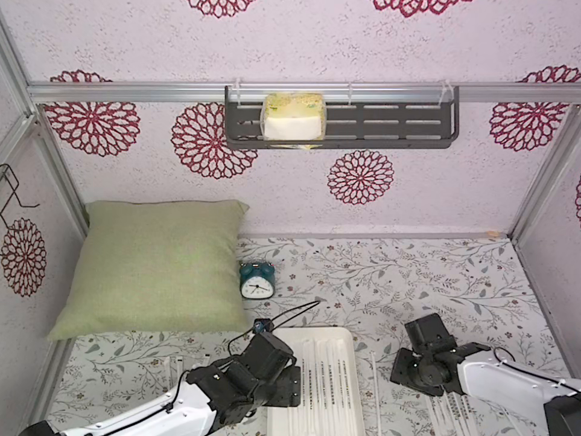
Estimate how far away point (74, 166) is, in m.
1.10
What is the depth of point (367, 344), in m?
1.03
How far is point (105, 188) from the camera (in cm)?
115.1
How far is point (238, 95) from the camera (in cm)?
94.8
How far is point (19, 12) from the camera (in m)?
0.84
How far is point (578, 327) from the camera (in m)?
1.03
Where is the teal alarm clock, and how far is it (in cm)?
(257, 280), 106.9 cm
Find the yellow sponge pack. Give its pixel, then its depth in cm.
(290, 118), 92.1 cm
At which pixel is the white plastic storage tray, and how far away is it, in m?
(329, 415), 0.914 m
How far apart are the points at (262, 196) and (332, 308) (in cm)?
35.5
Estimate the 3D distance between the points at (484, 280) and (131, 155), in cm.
93.6
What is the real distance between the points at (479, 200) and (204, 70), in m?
0.78
